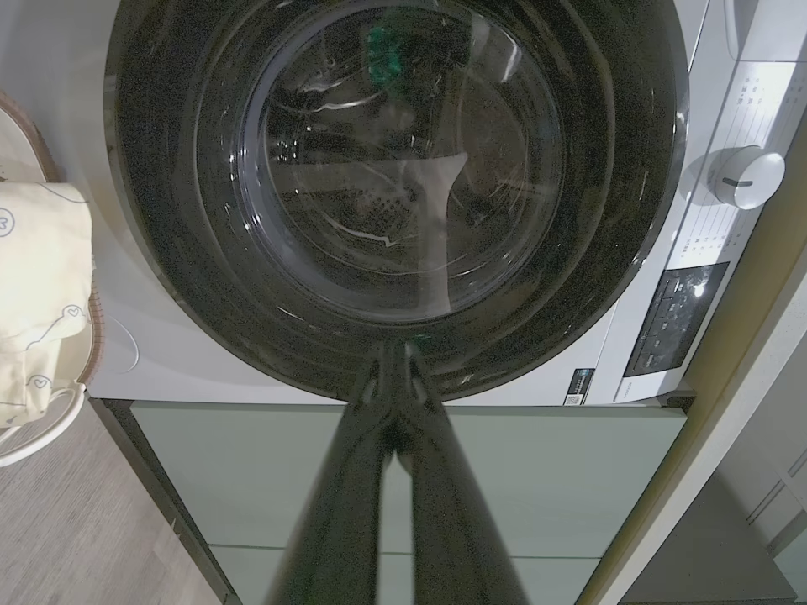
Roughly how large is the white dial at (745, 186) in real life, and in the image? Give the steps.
Real size: about 5.1 cm
Opposite edges: (738, 207), (759, 148)
Size in the image = sqrt((759 - 738)^2 + (207 - 148)^2) = 63 px
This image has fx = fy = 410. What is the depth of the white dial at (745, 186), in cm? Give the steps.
Distance = focal length * real size / size in the image = 410 * 5.1 / 63 = 33.2 cm
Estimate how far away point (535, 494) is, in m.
0.655
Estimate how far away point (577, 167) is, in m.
0.363
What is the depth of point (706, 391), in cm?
50.3
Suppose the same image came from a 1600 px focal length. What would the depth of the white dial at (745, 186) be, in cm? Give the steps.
Distance = focal length * real size / size in the image = 1600 * 5.1 / 63 = 129.5 cm
